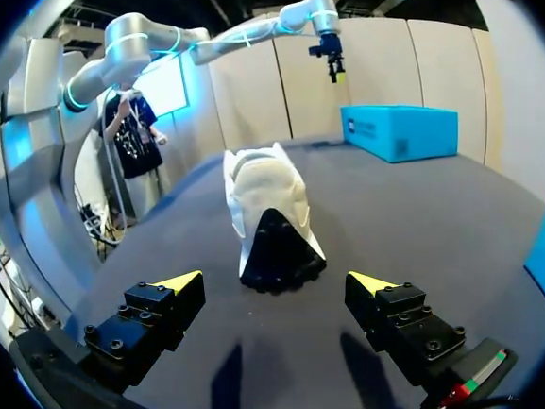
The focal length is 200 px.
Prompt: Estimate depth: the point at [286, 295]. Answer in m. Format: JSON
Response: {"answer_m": 0.179}

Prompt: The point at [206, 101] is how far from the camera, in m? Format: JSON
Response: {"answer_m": 1.826}

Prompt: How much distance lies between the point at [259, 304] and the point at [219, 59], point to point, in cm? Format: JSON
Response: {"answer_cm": 216.0}

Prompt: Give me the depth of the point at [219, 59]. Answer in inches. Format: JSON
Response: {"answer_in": 61.7}

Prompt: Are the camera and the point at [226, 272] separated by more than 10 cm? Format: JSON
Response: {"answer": true}

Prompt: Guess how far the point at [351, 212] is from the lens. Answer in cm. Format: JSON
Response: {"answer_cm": 28.4}

